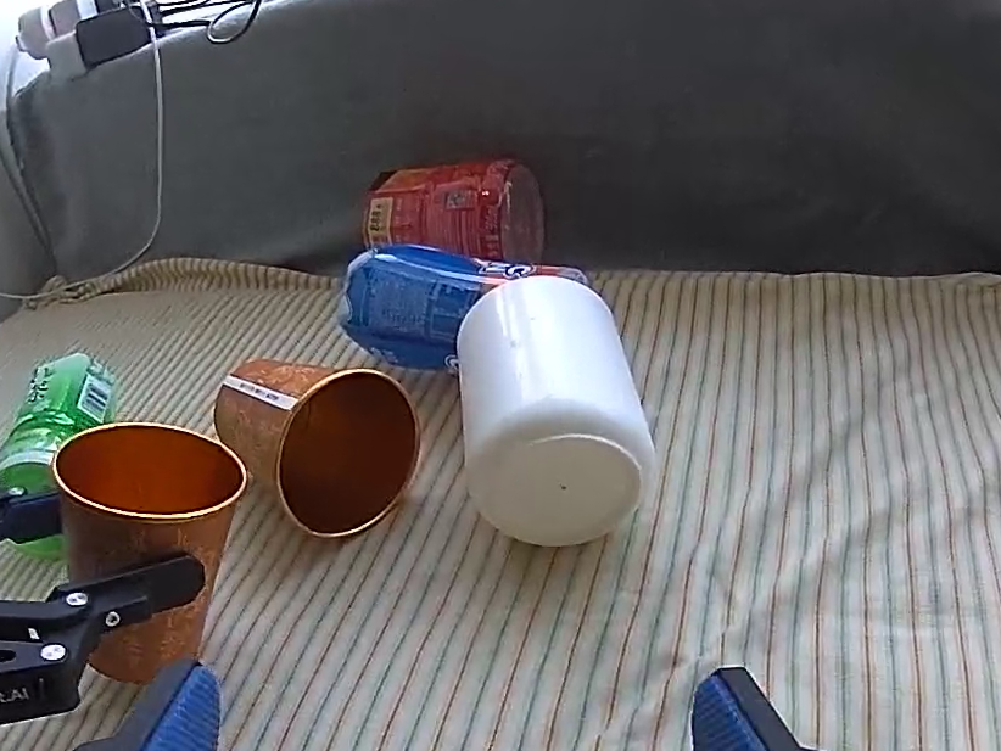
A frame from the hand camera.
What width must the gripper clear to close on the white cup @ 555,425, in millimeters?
Probably around 64 mm.
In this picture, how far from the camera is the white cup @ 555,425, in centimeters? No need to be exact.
Estimated at 25 cm.
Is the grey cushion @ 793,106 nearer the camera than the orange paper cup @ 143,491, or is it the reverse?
I'd say the orange paper cup.
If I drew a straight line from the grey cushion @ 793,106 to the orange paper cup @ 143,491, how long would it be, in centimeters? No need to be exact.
roughly 40 cm
